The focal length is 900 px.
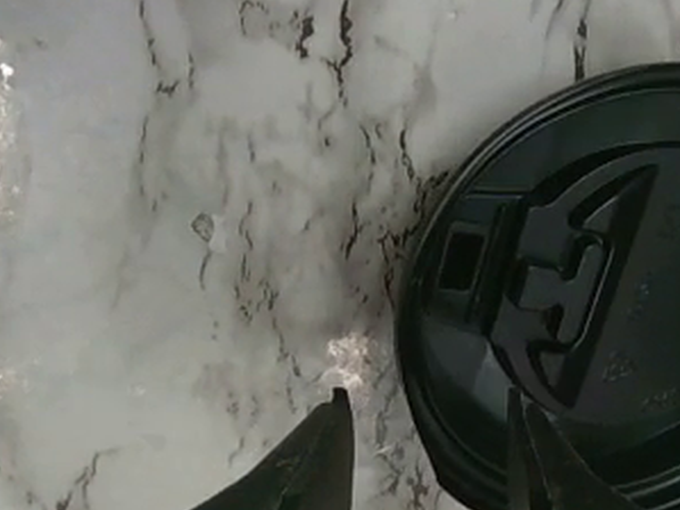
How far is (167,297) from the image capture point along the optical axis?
0.546 ft

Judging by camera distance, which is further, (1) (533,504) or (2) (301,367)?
(2) (301,367)

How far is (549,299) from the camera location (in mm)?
159

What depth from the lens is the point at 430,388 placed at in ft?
0.53

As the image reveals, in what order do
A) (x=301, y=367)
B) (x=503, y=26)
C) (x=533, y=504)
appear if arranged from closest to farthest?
(x=533, y=504) → (x=503, y=26) → (x=301, y=367)

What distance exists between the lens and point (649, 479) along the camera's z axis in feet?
0.56

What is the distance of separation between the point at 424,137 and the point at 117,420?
0.08 metres

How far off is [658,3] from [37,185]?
11.0cm

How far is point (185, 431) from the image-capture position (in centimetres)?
17.6

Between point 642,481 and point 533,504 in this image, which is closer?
point 533,504

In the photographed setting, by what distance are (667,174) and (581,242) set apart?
2.0cm

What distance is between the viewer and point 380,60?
0.15m

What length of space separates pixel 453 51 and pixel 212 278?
59 mm

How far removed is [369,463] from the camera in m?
0.18

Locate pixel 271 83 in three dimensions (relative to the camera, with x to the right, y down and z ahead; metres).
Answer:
(-0.011, -0.028, 0.154)

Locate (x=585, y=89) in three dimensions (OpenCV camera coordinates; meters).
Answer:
(0.041, -0.028, 0.149)

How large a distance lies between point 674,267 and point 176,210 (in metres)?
0.09

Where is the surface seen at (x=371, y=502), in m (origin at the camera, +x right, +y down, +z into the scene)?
(0.007, 0.051, 0.184)

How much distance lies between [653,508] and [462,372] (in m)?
0.05

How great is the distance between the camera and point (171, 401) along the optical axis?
174 millimetres

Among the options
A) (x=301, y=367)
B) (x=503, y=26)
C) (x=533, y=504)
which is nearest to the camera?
(x=533, y=504)

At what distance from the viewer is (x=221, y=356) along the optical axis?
0.560ft

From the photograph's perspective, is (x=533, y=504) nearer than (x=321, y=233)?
Yes
